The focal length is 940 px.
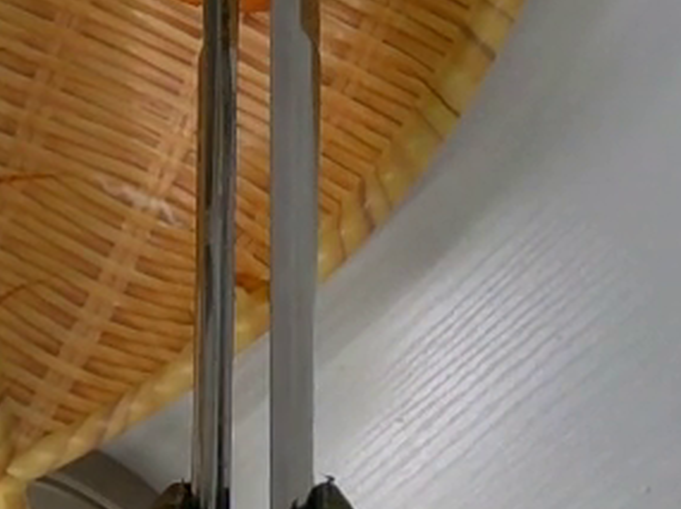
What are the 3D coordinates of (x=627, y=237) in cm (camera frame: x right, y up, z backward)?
(6.7, 0.3, -22.6)

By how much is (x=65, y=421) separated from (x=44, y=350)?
18 millimetres

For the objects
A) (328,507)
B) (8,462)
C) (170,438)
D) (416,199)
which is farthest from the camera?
(170,438)

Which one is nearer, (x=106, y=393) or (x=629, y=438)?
(x=106, y=393)

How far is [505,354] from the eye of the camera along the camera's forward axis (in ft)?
0.771

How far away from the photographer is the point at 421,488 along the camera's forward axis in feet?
0.806

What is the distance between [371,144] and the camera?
0.202m

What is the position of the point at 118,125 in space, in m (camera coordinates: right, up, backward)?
(-0.052, 0.030, -0.221)

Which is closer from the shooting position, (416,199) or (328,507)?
(328,507)

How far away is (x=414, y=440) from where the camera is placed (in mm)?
243

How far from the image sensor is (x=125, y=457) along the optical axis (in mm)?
250

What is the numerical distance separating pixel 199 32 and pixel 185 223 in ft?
0.142

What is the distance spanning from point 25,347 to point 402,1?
0.367ft

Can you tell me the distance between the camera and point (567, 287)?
0.753 ft

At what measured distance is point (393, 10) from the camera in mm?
206

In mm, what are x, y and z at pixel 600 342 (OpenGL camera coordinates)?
(63, -22, -232)

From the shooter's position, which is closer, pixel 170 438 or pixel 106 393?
pixel 106 393

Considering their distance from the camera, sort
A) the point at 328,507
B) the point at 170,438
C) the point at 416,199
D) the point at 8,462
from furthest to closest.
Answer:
1. the point at 170,438
2. the point at 416,199
3. the point at 8,462
4. the point at 328,507

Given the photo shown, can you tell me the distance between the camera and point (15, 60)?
203 millimetres

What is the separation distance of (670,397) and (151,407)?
0.127 m

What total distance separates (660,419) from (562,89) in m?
0.085

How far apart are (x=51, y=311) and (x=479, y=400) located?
0.354ft

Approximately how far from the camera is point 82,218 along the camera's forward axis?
0.219 meters
